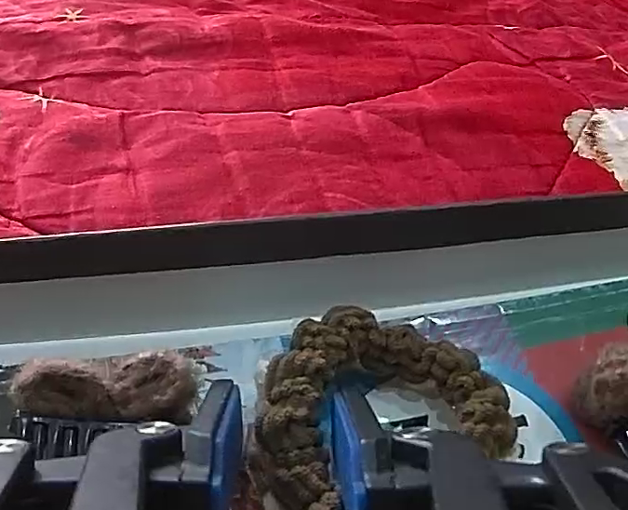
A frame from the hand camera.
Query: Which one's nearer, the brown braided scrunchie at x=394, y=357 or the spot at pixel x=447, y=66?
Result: The brown braided scrunchie at x=394, y=357.
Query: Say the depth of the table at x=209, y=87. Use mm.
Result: 331 mm.
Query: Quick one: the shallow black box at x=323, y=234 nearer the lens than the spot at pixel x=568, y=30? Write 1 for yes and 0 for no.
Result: 1
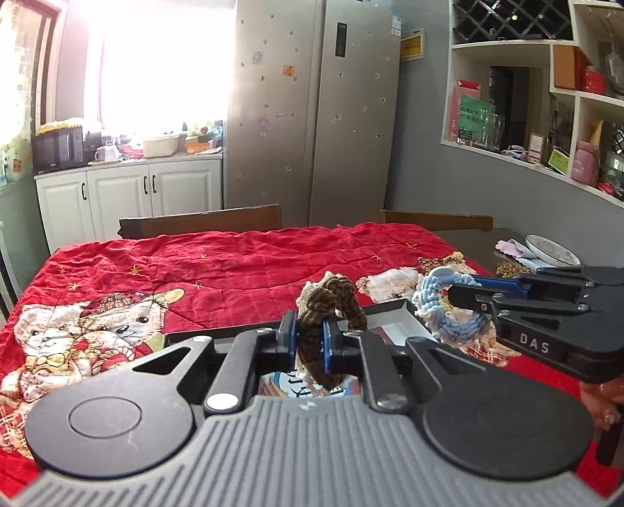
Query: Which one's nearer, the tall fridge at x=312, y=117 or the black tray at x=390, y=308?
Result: The black tray.
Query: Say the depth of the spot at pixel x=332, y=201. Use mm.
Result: 1564 mm.
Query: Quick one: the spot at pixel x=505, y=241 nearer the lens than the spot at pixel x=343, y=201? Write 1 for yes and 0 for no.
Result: 1
